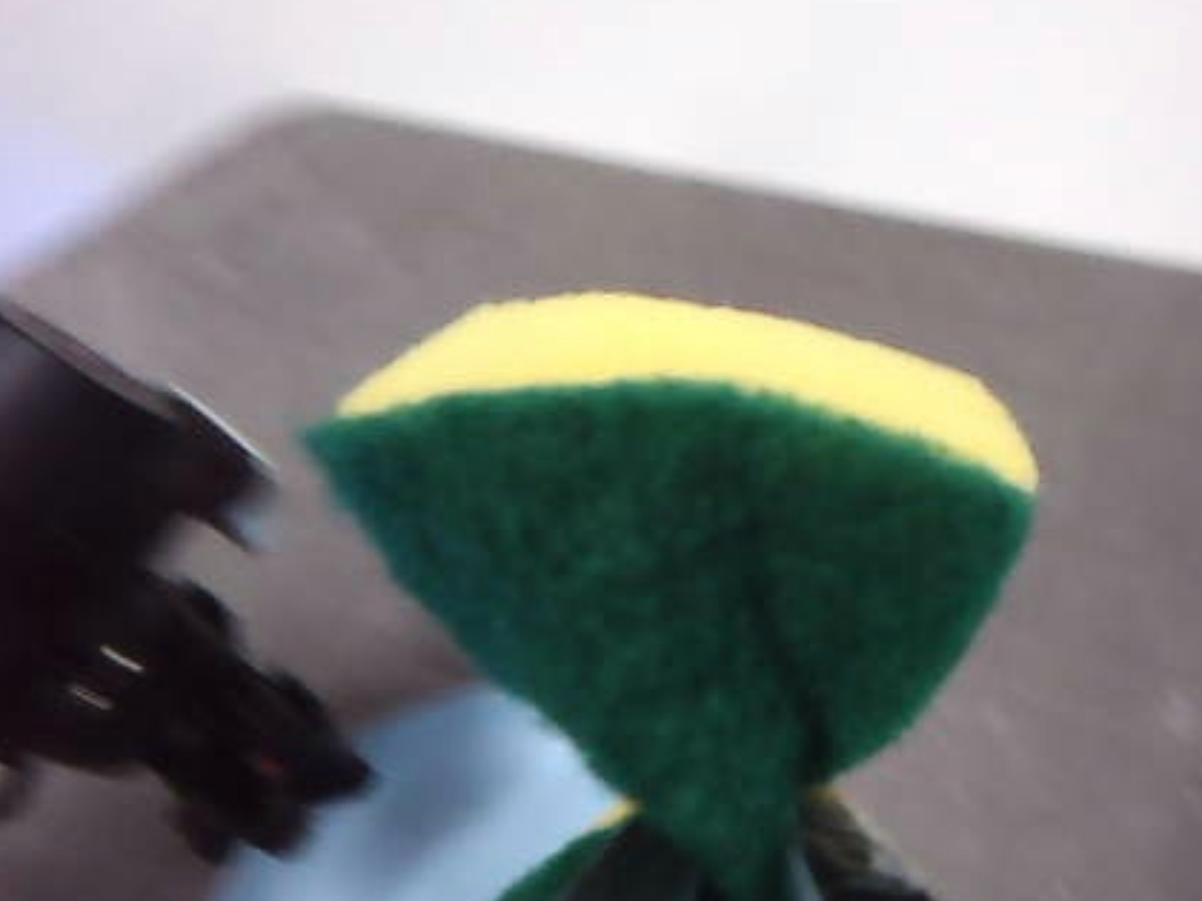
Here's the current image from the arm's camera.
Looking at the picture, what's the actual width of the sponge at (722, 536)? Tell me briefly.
To grasp the sponge at (722, 536), the gripper must open about 5.1 centimeters.
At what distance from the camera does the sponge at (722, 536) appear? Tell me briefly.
The sponge at (722, 536) lies at roughly 10.2 centimeters from the camera.
